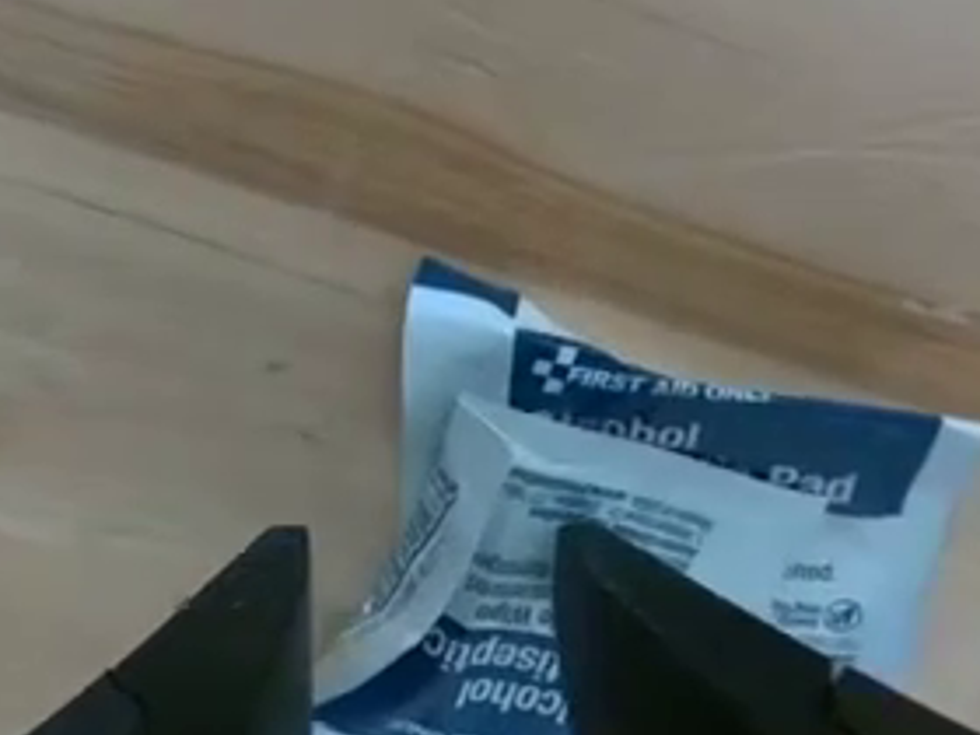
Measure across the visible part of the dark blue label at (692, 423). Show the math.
Actual span ~ 4.0 cm
Endpoints: (509, 384), (919, 471)
Span in the image = sqrt((919 - 509)**2 + (471 - 384)**2) = 419 px
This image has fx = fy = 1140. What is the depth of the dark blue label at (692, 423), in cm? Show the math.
Depth = focal length * actual span / span in the image = 1140 * 4.0 / 419 = 10.9 cm
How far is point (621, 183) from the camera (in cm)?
10.1
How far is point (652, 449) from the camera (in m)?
0.108
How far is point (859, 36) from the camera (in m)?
0.095
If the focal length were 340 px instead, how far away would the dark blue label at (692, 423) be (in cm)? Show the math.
Depth = focal length * actual span / span in the image = 340 * 4.0 / 419 = 3.2 cm
